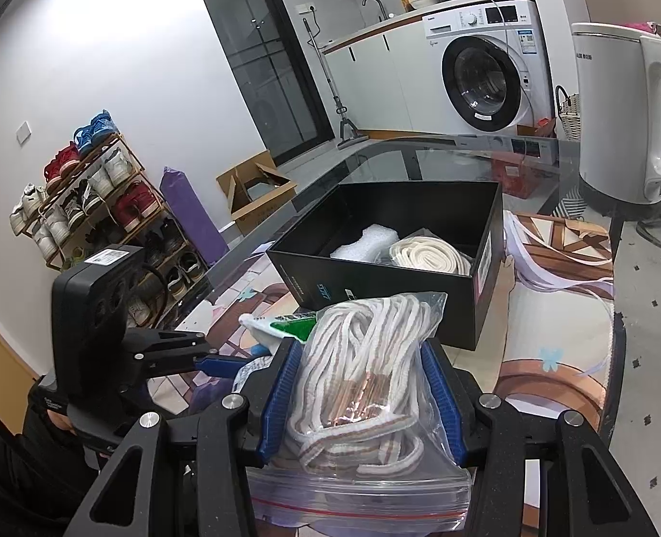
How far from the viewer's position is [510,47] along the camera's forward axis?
787 mm

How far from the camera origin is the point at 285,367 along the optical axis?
10.1 centimetres

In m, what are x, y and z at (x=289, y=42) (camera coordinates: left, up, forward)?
(0.394, 1.846, 1.876)

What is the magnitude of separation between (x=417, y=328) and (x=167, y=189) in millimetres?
1331

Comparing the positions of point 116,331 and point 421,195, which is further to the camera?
point 421,195

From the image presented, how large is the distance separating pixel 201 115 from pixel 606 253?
1.689 meters

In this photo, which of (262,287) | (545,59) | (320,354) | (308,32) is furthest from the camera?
(308,32)

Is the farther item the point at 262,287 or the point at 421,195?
the point at 262,287

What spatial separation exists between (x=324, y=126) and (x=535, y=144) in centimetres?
224.7

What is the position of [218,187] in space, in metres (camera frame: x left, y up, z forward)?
(0.634, 0.449, 1.528)

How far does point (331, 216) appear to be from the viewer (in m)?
0.311

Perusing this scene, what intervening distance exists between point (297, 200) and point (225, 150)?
1.175 m

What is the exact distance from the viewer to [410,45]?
1308 mm

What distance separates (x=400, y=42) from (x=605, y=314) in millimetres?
1852

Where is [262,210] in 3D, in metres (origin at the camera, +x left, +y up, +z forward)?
(0.327, 0.273, 1.363)

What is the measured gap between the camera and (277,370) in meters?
0.097

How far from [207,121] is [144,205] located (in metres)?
0.571

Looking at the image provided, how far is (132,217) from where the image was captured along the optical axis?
1121 millimetres

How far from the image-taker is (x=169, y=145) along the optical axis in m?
1.290

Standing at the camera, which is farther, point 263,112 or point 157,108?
point 263,112

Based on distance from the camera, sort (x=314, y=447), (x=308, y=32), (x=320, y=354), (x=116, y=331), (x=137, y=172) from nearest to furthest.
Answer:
(x=314, y=447) < (x=320, y=354) < (x=116, y=331) < (x=137, y=172) < (x=308, y=32)

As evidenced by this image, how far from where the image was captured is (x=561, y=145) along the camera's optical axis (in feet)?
1.231

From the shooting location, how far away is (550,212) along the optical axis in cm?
26.8
